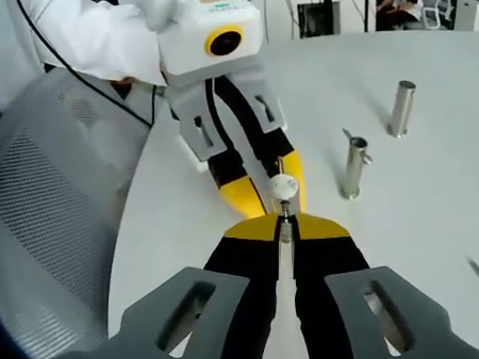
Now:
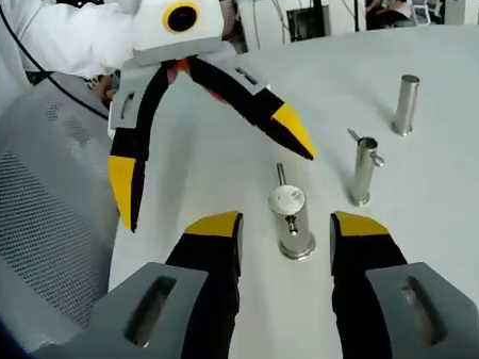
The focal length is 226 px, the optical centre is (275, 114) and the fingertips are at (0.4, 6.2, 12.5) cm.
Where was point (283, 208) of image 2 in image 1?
[279, 194]
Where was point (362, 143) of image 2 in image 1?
[354, 142]
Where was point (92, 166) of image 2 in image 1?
[99, 148]
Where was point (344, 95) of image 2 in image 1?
[344, 95]
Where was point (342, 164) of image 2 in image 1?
[335, 159]
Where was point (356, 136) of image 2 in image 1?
[349, 135]
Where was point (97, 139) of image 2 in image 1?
[104, 122]
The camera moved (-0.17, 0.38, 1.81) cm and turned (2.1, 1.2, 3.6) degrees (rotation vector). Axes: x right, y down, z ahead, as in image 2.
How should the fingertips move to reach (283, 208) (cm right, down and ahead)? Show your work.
Same point in image 1: (279, 194)
Lens distortion: small
With the camera's turn undone = (279, 194) rotated by (-2.1, -1.2, -3.6) degrees = (280, 203)
Shift in y = 203 - 208 = -5 px, too small to triangulate
Depth by eye: about 10.5 cm
Right of the camera: about 0.4 cm
Down from the camera: about 4.7 cm
Offset = (right, down, depth) - fingertips = (0.4, 4.7, 10.5) - (0.4, 6.2, 12.5) = (0.0, -1.5, -2.0) cm
Between the fingers? maybe
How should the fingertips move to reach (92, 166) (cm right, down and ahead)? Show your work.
Same point in image 1: (99, 148)
Lens distortion: too large to triangulate
Depth by eye: about 19.9 cm
Right of the camera: about -22.0 cm
Down from the camera: about 6.3 cm
Offset = (right, down, depth) - fingertips = (-22.0, 6.3, 19.9) - (0.4, 6.2, 12.5) = (-22.4, 0.1, 7.4) cm
Between the fingers? no
